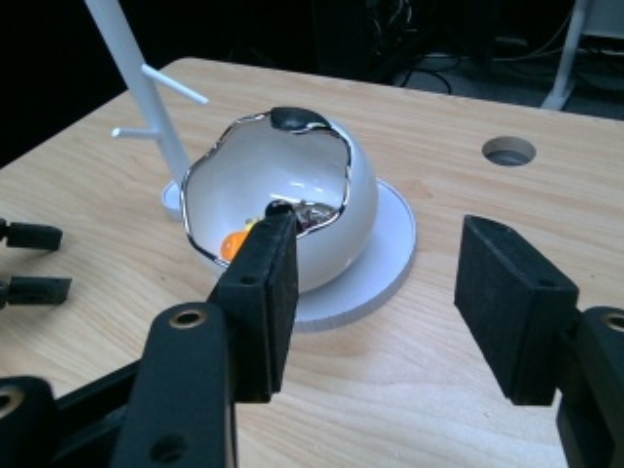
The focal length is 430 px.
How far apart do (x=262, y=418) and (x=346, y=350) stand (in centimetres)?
6.8

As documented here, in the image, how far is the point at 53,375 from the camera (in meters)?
0.321

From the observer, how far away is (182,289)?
13.96 inches

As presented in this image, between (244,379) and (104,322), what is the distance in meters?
0.309

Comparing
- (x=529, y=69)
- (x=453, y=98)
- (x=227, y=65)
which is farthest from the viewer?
(x=529, y=69)

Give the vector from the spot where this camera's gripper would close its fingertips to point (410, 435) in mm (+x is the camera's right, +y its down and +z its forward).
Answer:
(40, 111, 130)

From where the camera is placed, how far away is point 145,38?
3.985 feet

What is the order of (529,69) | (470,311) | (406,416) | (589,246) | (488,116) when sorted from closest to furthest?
(470,311)
(406,416)
(589,246)
(488,116)
(529,69)

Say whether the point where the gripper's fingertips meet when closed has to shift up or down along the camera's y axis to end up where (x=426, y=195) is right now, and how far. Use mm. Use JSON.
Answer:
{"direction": "up", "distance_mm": 41}

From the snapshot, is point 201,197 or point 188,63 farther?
point 188,63

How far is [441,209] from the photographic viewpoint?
1.185 feet

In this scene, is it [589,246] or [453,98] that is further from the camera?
[453,98]

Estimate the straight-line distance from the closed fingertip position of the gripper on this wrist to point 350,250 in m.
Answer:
0.158

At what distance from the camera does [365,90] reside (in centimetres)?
52.6

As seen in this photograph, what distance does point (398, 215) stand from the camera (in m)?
0.347

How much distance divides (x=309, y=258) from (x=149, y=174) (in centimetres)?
29.9

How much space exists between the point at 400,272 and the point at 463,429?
0.366ft

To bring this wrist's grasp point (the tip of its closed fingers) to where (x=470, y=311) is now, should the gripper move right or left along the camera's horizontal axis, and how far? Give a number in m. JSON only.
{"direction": "right", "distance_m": 0.019}

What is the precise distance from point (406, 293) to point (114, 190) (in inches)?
13.33

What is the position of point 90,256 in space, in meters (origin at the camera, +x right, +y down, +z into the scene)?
(-0.202, 0.021, 0.404)

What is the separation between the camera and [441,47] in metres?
1.962

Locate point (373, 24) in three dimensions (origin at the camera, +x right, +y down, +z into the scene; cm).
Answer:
(24.8, -83.8, 167.2)

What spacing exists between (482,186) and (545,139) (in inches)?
3.77

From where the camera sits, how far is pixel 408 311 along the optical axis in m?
0.298

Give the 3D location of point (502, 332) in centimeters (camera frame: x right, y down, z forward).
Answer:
(3.7, 1.9, 8.1)

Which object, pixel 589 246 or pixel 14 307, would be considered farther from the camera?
pixel 14 307

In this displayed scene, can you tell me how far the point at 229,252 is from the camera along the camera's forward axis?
30.5 cm
